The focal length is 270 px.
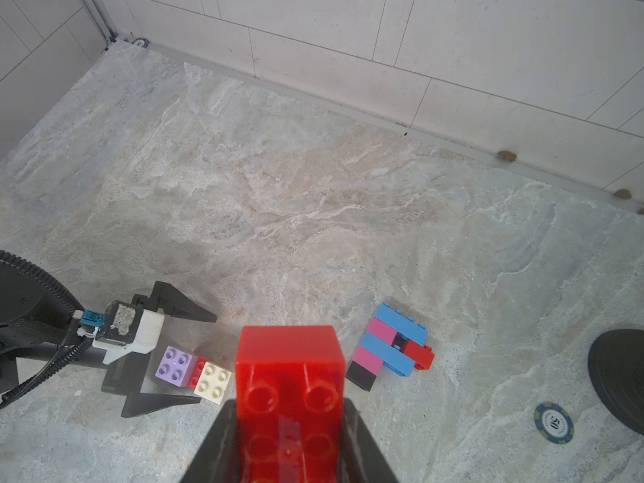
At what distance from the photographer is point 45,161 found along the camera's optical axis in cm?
47.0

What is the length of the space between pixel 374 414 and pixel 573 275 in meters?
0.331

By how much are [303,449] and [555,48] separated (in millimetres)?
508

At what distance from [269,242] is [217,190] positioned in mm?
136

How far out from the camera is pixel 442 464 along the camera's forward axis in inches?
12.81

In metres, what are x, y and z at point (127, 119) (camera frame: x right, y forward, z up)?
(-0.399, 0.519, 0.234)

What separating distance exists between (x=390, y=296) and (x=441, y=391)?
123 millimetres

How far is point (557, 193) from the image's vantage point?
0.481 metres

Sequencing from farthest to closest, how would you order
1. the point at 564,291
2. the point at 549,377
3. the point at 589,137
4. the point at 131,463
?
the point at 589,137, the point at 564,291, the point at 549,377, the point at 131,463

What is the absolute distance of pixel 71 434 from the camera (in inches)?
11.89

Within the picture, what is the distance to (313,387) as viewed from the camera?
0.074 m

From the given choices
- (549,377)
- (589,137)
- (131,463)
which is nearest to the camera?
(131,463)

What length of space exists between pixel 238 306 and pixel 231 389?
10.2 centimetres

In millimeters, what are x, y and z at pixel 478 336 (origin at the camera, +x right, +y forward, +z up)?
(204, 386, -118)

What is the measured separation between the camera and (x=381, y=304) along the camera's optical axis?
1.191ft

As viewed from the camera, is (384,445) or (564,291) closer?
(384,445)

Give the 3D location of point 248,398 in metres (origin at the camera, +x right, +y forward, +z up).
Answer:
(-0.021, 0.072, -0.041)

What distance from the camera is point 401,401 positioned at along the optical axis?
349 mm

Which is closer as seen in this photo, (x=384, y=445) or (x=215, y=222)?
(x=384, y=445)

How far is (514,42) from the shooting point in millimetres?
399

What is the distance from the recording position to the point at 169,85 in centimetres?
55.9

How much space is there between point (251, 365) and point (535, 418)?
0.422 metres

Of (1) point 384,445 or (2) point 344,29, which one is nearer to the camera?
(1) point 384,445
